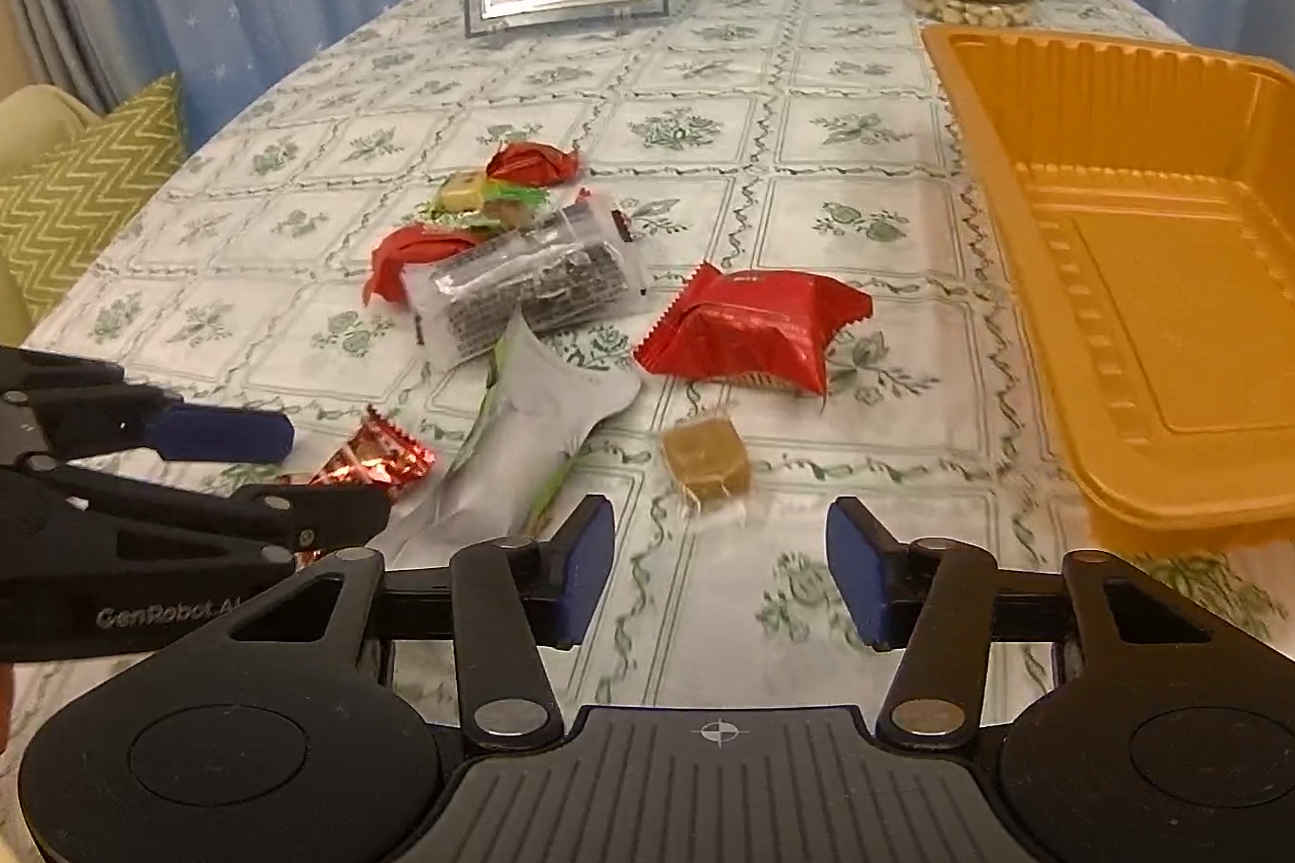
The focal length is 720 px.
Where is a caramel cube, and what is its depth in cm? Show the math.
Location: (707, 457)
Edge pixels: (689, 419), (724, 501)
Span in pixels = sqrt((724 - 689)^2 + (501 - 419)^2) = 89 px
Real span ≈ 2.5 cm
Depth = focal length * real span / span in pixels = 720 * 2.5 / 89 = 20.2 cm
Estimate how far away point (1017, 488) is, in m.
0.186
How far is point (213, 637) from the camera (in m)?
0.059
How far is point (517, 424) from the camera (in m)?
0.189
